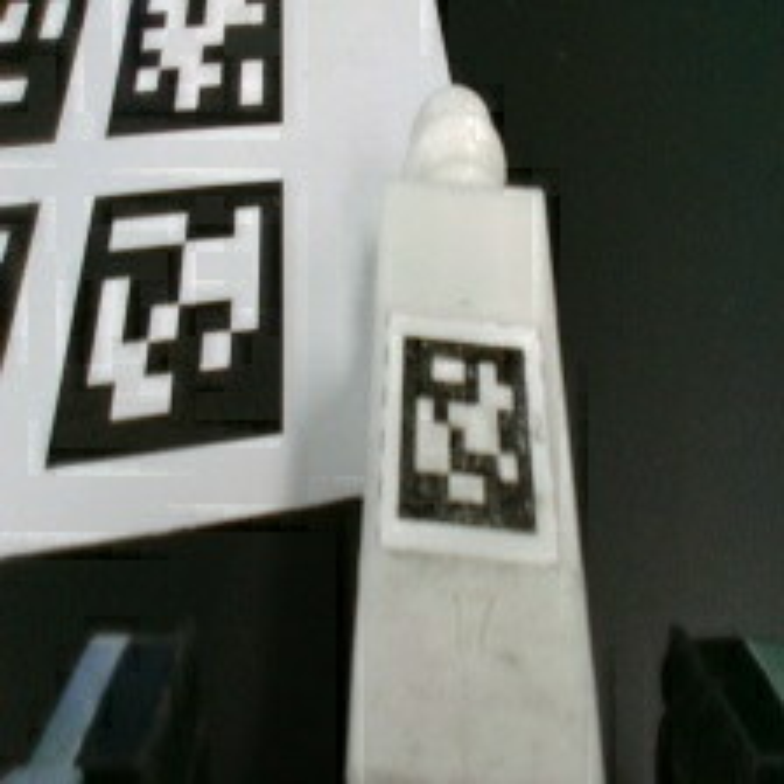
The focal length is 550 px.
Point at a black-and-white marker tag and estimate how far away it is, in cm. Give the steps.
Location: (176, 323)
Edges: (75, 323), (281, 323)
Span in the image = 281 − 75 = 206 px
Actual span ≈ 4.7 cm
Distance = focal length × actual span ÷ span in the image = 550 × 4.7 ÷ 206 = 12.5 cm
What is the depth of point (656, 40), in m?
0.183
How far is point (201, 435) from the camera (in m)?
0.118
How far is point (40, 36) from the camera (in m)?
0.170
